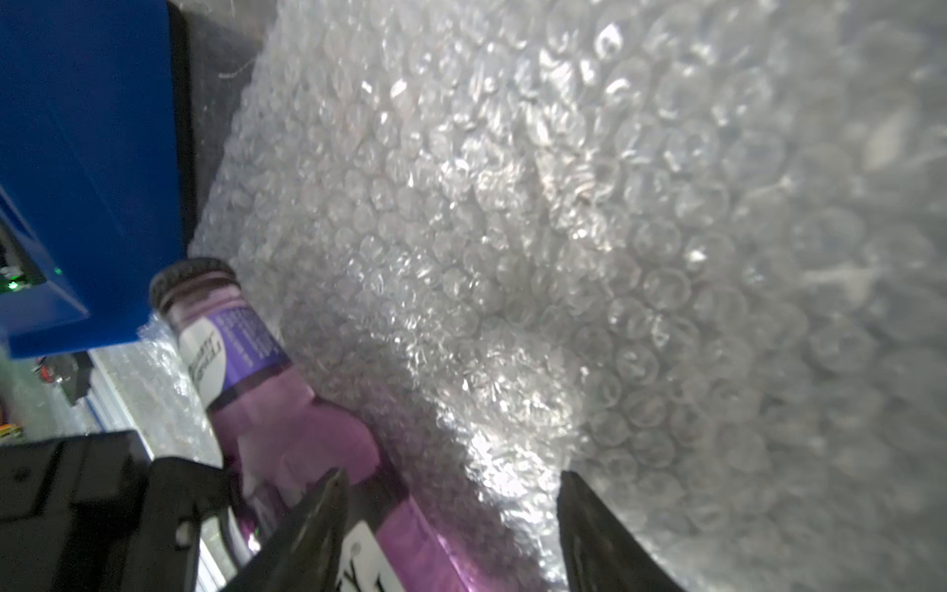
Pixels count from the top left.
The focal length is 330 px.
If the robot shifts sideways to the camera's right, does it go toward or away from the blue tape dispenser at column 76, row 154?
away from

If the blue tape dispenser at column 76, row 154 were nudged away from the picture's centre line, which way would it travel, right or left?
left

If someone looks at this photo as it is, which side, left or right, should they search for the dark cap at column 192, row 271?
left

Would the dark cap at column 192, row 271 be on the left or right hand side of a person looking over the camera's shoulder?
left

